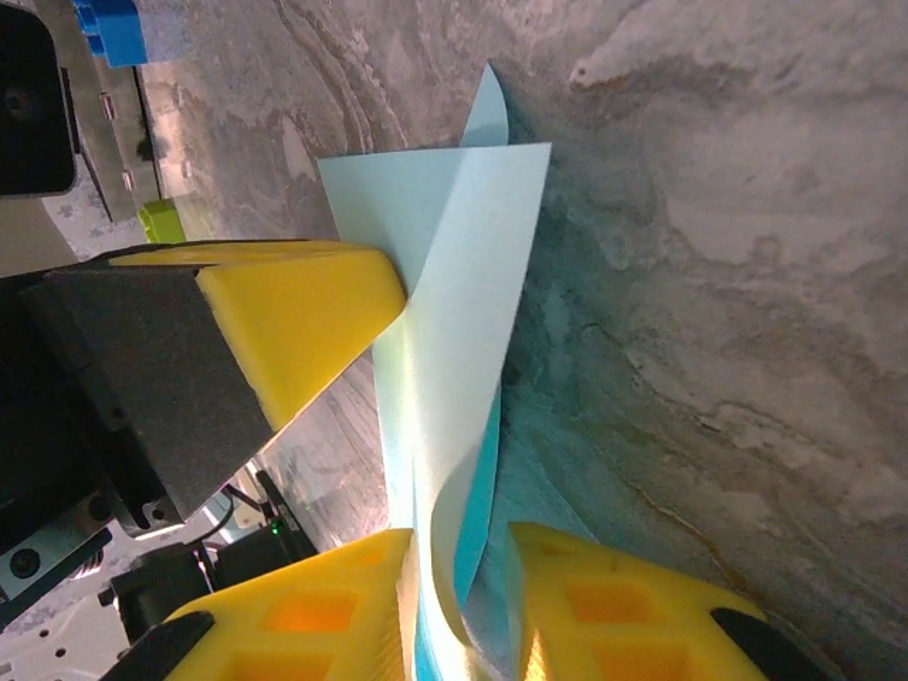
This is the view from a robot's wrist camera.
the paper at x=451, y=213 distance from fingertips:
0.06 meters
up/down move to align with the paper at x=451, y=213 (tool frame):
up 0.05 meters
